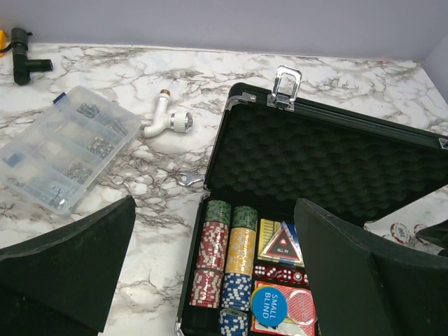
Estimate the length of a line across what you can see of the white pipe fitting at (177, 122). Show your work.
True size ≈ 7.5 cm
Endpoints: (154, 112), (191, 129)
Size in pixels = √((191 - 154)² + (129 - 112)²) = 41 px
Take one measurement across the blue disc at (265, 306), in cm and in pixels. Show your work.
True size ≈ 4.8 cm
Endpoints: (252, 306), (286, 306)
Size in pixels = 286 - 252 = 34 px
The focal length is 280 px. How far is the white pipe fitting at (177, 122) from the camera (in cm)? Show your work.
Depth = focal length · true size / size in pixels = 280 · 7.5 / 41 = 51.2 cm
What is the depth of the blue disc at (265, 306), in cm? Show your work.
Depth = focal length · true size / size in pixels = 280 · 4.8 / 34 = 39.5 cm
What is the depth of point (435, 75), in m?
0.789
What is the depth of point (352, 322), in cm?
8.4
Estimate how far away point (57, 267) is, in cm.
8.2
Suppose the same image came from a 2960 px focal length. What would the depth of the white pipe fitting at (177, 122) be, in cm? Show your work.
Depth = focal length · true size / size in pixels = 2960 · 7.5 / 41 = 541.5 cm
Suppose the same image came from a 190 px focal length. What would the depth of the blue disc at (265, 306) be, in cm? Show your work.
Depth = focal length · true size / size in pixels = 190 · 4.8 / 34 = 26.8 cm
